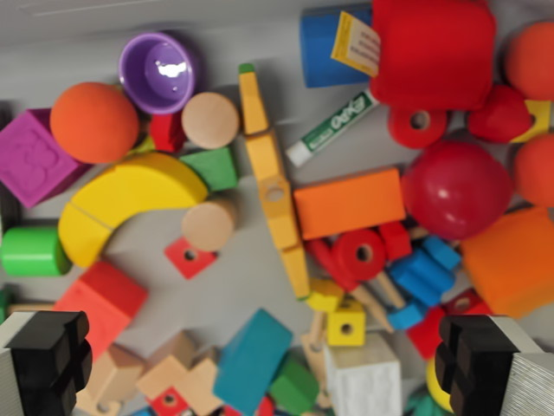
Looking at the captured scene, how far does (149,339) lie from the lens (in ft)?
1.382

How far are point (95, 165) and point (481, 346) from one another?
36.1 centimetres

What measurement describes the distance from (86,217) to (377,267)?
9.79 inches

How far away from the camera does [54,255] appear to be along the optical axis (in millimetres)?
359

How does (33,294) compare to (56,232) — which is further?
(33,294)

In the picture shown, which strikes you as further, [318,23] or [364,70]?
[318,23]

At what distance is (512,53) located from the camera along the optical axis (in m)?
0.345

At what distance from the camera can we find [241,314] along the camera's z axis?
0.419m

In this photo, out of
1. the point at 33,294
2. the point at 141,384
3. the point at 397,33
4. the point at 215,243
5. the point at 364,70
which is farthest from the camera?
the point at 33,294

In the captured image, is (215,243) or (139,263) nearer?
(215,243)

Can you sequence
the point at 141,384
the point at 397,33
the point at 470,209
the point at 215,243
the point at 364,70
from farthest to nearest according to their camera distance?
the point at 141,384 → the point at 215,243 → the point at 470,209 → the point at 397,33 → the point at 364,70

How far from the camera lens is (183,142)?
372 mm

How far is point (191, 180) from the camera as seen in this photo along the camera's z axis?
345 mm

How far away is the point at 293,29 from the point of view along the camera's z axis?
0.358 metres

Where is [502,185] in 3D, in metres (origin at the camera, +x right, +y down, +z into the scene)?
(0.163, -0.018, 0.330)

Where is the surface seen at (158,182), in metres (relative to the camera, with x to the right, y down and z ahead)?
(-0.096, -0.020, 0.336)

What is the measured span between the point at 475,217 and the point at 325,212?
0.118 metres

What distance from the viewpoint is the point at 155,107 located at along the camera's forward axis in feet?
1.121

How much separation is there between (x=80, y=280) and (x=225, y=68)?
20.8cm

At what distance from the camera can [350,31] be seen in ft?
0.795

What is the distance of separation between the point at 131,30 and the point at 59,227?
16.9 cm

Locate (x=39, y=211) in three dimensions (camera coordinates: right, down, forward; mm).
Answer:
(-217, 2, 391)

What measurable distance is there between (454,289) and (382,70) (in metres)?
0.225
